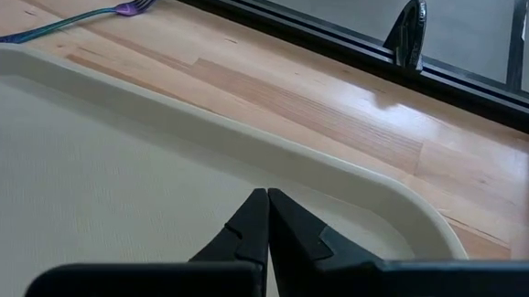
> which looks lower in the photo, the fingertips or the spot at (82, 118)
The fingertips are lower in the photo.
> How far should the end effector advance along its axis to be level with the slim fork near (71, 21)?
Still 25.6cm.
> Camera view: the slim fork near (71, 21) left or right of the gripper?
Left, I think.
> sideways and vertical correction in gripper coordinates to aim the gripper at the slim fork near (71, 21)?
Move 20.1cm to the left and 7.4cm up.
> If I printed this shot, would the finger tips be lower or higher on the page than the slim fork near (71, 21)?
In the shot, the finger tips appear lower than the slim fork near (71, 21).
